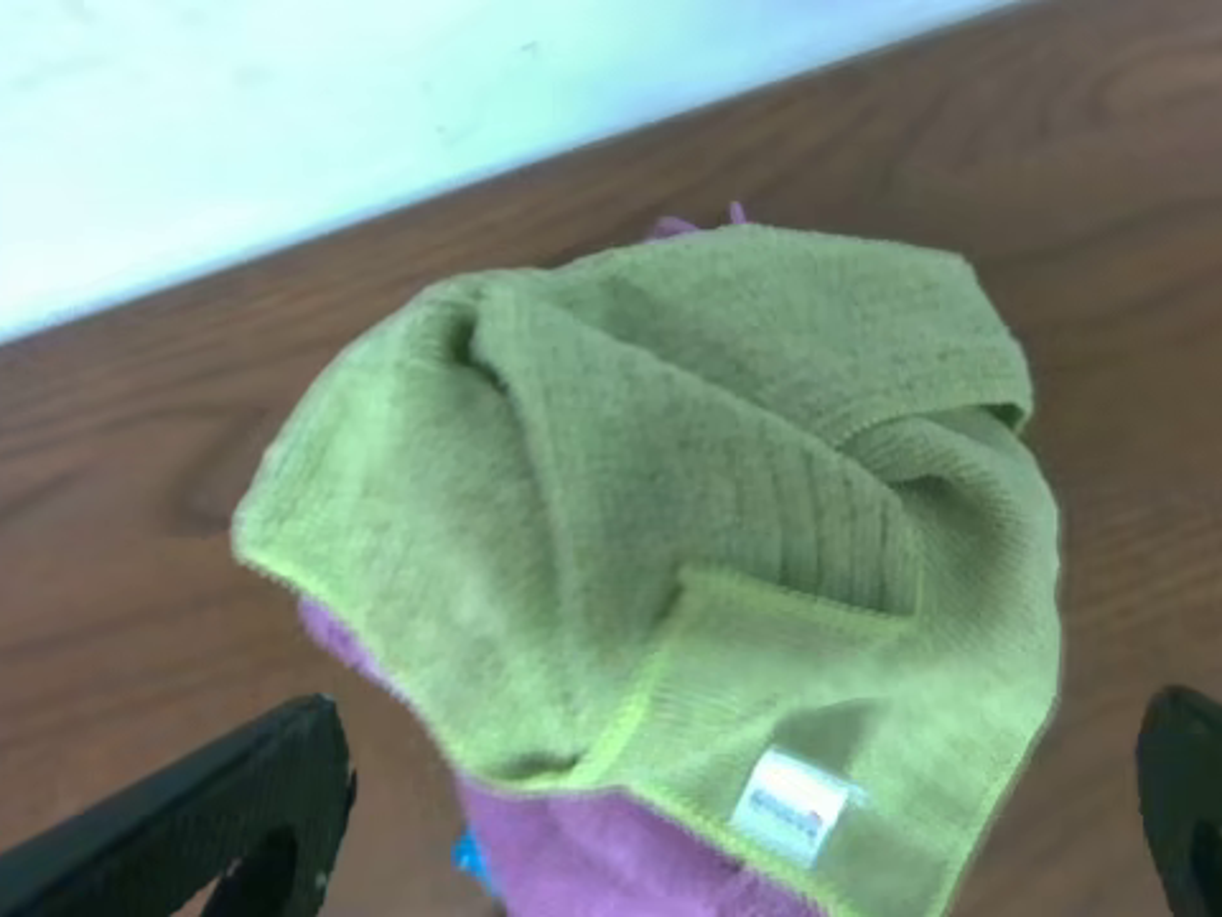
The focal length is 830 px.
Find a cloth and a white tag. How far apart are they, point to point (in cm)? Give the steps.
Cloth: at (653, 497), depth ~ 15.5 cm
White tag: at (795, 798), depth ~ 17.5 cm
Gap across the image ~ 7.1 cm
Depth gap = 17.5 - 15.5 = 2.0 cm
Straight-line distance = sqrt(gap across the image**2 + depth gap**2) = sqrt(7.1**2 + 2.0**2) = 7.4 cm
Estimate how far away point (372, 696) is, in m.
0.265
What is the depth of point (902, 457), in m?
0.167
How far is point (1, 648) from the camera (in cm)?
28.4
